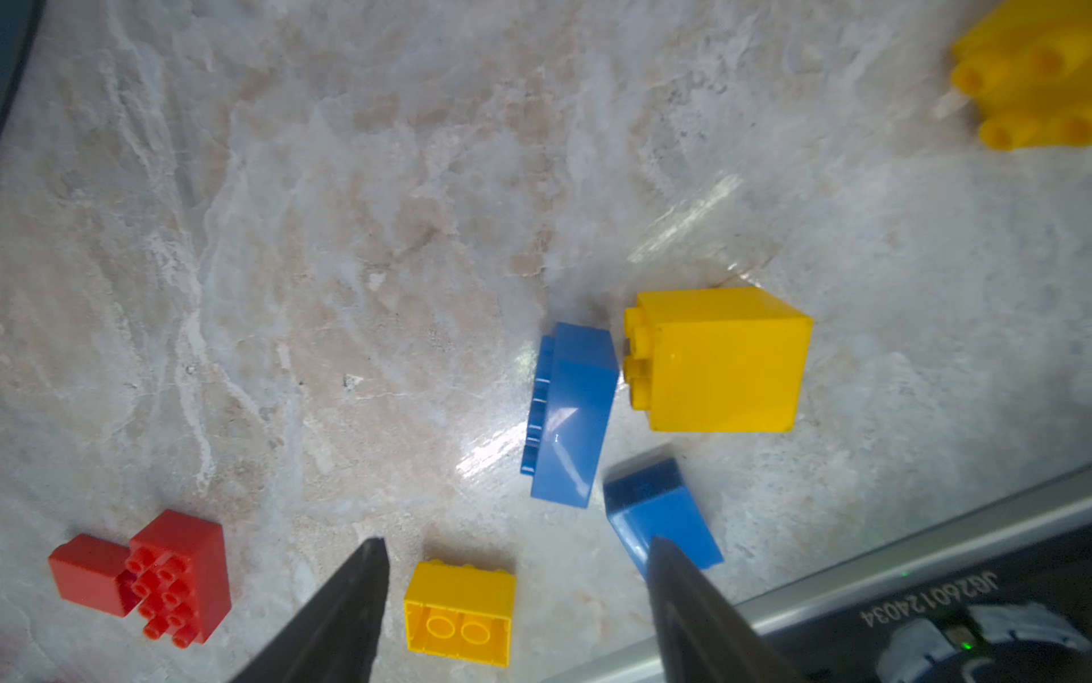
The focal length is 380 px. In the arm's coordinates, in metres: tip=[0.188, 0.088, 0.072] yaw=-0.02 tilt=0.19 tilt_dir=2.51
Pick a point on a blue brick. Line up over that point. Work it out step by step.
Blue brick: pixel (567, 414)
Spot straight below the gripper: (529, 471)
Offset right in the image ≈ 0.012 m
Offset up in the image ≈ 0.021 m
Image right, in the arm's axes = (cos(yaw), sin(yaw)) = (cos(-0.02), sin(-0.02)) = (1.000, -0.020)
Image up, in the arm's axes = (-sin(yaw), cos(yaw)) = (0.020, 1.000)
Move = offset right · image right + offset up · image up = 0.012 · (1.000, -0.020) + 0.021 · (0.020, 1.000) = (0.012, 0.021) m
Target = tip + move = (0.188, 0.088) + (0.012, 0.021) = (0.200, 0.109) m
Distance to move = √(0.012² + 0.021²) = 0.024 m
Lined up before moving (within 0.02 m)? 0.024 ≥ 0.02, so no
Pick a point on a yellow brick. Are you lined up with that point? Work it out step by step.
Yellow brick: pixel (458, 612)
Spot straight below the gripper: (529, 471)
Offset right in the image ≈ -0.033 m
Offset up in the image ≈ -0.090 m
Image right, in the arm's axes = (cos(yaw), sin(yaw)) = (cos(-0.02), sin(-0.02)) = (1.000, -0.020)
Image up, in the arm's axes = (-sin(yaw), cos(yaw)) = (0.020, 1.000)
Move = offset right · image right + offset up · image up = -0.033 · (1.000, -0.020) + (-0.090) · (0.020, 1.000) = (-0.035, -0.089) m
Target = tip + move = (0.188, 0.088) + (-0.035, -0.089) = (0.153, -0.001) m
Distance to move = √((-0.035)² + (-0.089)²) = 0.096 m
Lined up (within 0.02 m)? 0.096 ≥ 0.02, so no
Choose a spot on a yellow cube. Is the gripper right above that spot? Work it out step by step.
Yellow cube: pixel (721, 360)
Spot straight below the gripper: (529, 471)
Offset right in the image ≈ 0.052 m
Offset up in the image ≈ 0.040 m
Image right, in the arm's axes = (cos(yaw), sin(yaw)) = (cos(-0.02), sin(-0.02)) = (1.000, -0.020)
Image up, in the arm's axes = (-sin(yaw), cos(yaw)) = (0.020, 1.000)
Move = offset right · image right + offset up · image up = 0.052 · (1.000, -0.020) + 0.040 · (0.020, 1.000) = (0.053, 0.039) m
Target = tip + move = (0.188, 0.088) + (0.053, 0.039) = (0.241, 0.127) m
Distance to move = √(0.053² + 0.039²) = 0.066 m
Lined up (within 0.02 m)? 0.066 ≥ 0.02, so no
